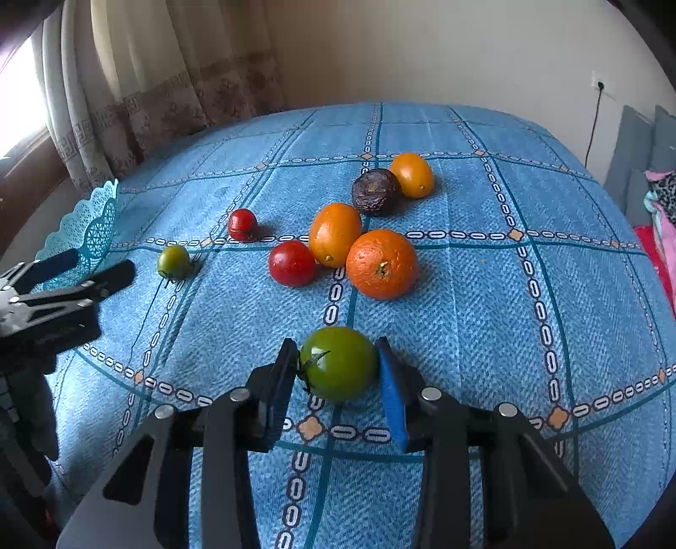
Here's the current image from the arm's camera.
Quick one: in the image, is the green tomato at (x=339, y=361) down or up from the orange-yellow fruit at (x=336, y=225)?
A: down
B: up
A

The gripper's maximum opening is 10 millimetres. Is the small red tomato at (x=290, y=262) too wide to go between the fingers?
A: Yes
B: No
A

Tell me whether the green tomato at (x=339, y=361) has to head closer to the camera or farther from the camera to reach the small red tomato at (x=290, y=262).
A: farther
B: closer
A

